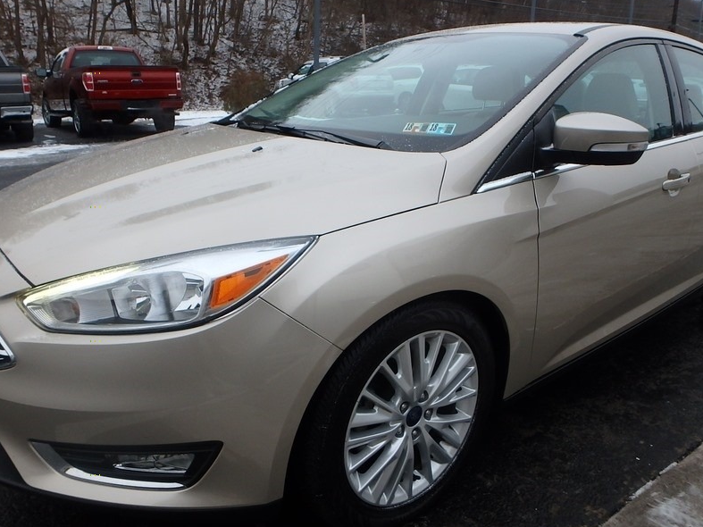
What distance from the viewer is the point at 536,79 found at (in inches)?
95.5

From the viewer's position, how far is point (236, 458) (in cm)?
170

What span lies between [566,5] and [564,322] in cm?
5089

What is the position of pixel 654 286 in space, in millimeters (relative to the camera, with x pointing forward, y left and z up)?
(2897, -1348, -101)

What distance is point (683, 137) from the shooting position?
301 centimetres

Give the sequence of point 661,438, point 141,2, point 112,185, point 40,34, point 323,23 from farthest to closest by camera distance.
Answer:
point 323,23 > point 141,2 > point 40,34 > point 661,438 > point 112,185

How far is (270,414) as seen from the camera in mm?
1679

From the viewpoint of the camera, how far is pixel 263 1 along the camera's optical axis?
3404 cm

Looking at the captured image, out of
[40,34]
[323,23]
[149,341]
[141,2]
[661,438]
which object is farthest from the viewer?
[323,23]

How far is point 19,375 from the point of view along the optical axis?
1.67 m

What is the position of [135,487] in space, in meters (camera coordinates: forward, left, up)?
(1.70, 0.55, -0.56)

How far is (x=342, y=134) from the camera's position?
2.51 meters

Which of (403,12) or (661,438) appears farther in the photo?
(403,12)

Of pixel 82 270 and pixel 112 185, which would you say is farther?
pixel 112 185

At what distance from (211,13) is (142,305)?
30831 mm

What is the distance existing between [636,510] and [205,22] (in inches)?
1244

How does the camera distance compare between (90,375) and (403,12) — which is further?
(403,12)

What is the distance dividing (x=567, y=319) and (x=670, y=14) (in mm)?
63330

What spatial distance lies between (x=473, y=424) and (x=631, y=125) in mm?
1163

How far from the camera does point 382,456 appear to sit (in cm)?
197

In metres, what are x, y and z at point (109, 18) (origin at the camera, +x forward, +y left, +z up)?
(28.04, 10.36, 10.51)

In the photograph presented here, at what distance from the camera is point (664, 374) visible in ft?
10.4

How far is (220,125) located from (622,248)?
1.91 meters
